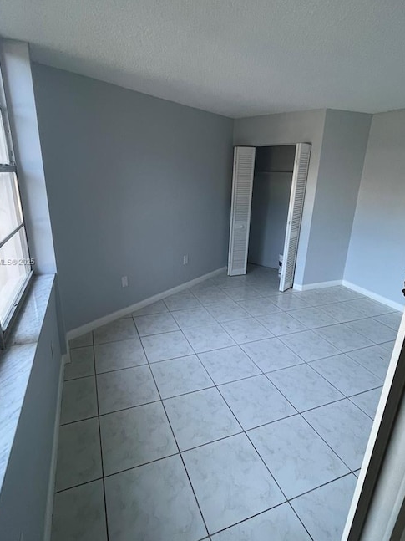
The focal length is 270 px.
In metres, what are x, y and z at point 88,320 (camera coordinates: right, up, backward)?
(-1.20, -0.52, -2.84)

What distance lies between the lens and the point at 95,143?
2468mm

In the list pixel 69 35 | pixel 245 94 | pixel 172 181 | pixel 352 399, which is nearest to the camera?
pixel 69 35

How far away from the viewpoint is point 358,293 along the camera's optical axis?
13.3 feet

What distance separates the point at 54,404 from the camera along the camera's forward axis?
1787 millimetres

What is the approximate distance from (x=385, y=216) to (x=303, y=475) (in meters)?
3.28

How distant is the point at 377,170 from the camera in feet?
11.9

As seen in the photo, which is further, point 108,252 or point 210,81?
point 108,252

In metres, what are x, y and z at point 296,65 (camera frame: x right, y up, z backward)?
(0.67, 1.47, -1.94)

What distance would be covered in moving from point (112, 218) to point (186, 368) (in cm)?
165

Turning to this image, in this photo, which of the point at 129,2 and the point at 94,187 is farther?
the point at 94,187

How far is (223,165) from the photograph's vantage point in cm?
405

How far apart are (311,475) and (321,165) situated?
325cm

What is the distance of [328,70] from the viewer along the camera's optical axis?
2.02 meters

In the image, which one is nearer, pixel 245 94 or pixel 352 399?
pixel 352 399

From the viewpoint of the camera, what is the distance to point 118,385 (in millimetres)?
2180

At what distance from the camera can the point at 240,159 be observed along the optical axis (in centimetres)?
394

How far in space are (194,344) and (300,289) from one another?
2.07 meters

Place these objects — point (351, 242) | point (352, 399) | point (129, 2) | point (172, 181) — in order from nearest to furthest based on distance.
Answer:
point (129, 2), point (352, 399), point (172, 181), point (351, 242)

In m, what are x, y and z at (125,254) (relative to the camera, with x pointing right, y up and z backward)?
(-0.87, 0.19, -3.04)

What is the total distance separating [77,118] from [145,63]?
0.78 meters

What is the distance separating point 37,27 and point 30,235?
51.5 inches

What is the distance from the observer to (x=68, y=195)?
7.75 feet
